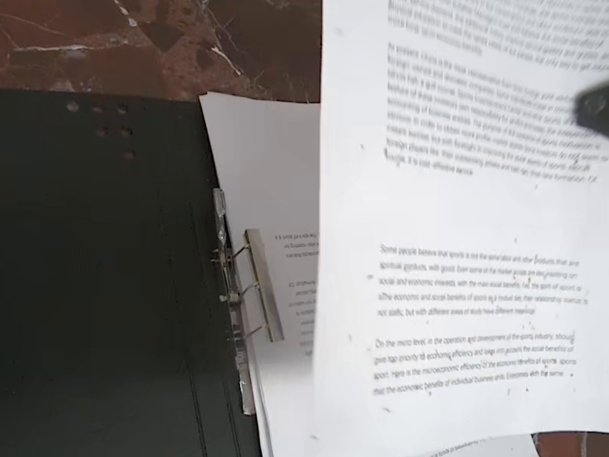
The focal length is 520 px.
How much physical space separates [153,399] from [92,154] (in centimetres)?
14.4

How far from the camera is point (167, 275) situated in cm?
31.4

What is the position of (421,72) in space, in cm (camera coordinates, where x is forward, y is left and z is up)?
(23.6, -5.1, 6.3)

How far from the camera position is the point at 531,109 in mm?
266

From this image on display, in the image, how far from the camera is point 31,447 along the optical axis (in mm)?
248

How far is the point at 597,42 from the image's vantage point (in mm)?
281

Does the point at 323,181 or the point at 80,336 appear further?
the point at 80,336

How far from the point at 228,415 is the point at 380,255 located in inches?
5.78

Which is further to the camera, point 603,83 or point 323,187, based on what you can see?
point 603,83

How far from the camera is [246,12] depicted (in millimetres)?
423

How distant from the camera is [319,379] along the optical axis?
0.661 feet

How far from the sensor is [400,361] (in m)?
0.22

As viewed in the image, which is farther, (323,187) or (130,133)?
(130,133)

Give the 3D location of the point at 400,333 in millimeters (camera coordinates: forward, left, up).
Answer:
(222, -41, -43)

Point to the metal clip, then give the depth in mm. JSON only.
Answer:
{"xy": [261, 287], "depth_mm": 315}

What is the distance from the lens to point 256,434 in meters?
0.31

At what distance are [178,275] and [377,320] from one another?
14.8cm

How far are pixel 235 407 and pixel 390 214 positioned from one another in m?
0.16
